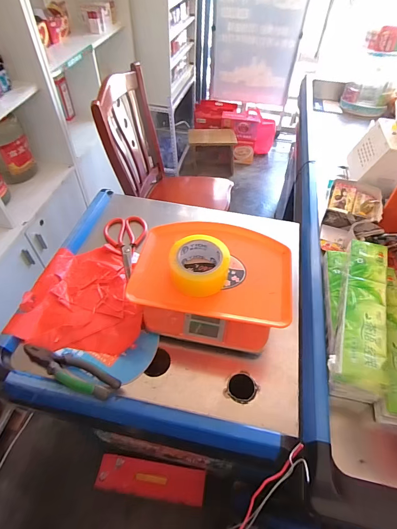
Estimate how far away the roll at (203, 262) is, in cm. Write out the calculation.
Opposite edges: (199, 234), (199, 297)
Physical span across the line of sight ≈ 11.8 cm
Span in the image = 297 - 234 = 63 px
Focal length ≈ 310 px
Distance = focal length × physical span / span in the image = 310 × 11.8 / 63 = 58.1 cm
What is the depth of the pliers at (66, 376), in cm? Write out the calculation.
Opposite edges: (23, 346), (116, 393)
Physical span across the line of sight ≈ 19.0 cm
Span in the image = √((116 - 23)² + (393 - 346)²) = 104 px
Distance = focal length × physical span / span in the image = 310 × 19.0 / 104 = 56.6 cm
